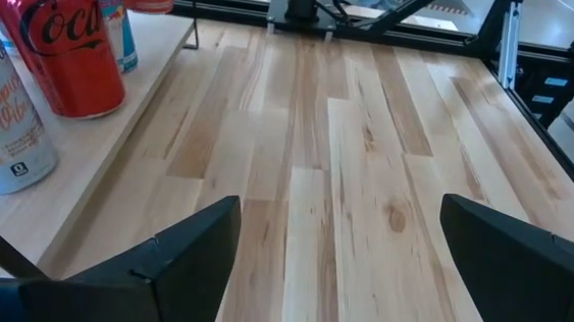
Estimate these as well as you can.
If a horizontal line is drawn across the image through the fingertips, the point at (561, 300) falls below it.
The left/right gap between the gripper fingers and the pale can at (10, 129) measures 21 cm to the left.
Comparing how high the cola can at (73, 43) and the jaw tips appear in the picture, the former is higher.
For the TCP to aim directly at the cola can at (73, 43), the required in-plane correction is 20 cm to the left and 5 cm up.
